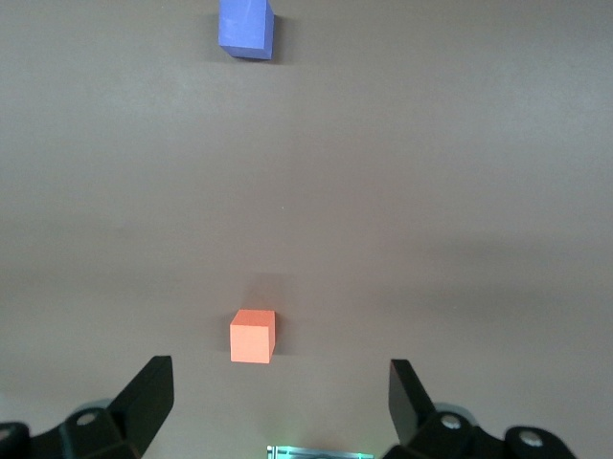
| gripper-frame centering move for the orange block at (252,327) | left by 7.2 centimeters and down by 13.5 centimeters |
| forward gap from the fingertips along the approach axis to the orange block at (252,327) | 39.2 centimeters |
